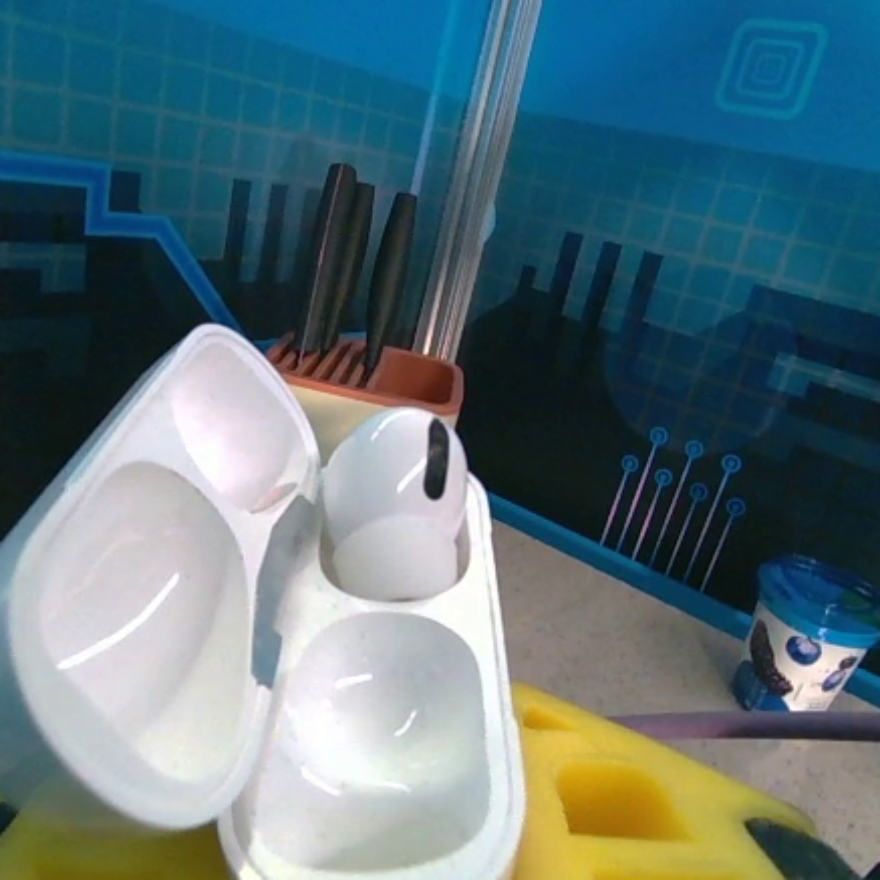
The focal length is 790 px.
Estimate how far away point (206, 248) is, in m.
0.634
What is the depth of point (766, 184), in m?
0.694
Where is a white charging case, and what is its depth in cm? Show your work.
Location: (168, 669)
Opposite edges: (23, 519), (520, 767)
Span in pixels = √((520 − 23)² + (767 − 519)²) = 555 px
Real span ≈ 4.0 cm
Depth = focal length × real span ÷ span in pixels = 790 × 4.0 ÷ 555 = 5.7 cm
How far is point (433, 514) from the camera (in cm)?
7.9
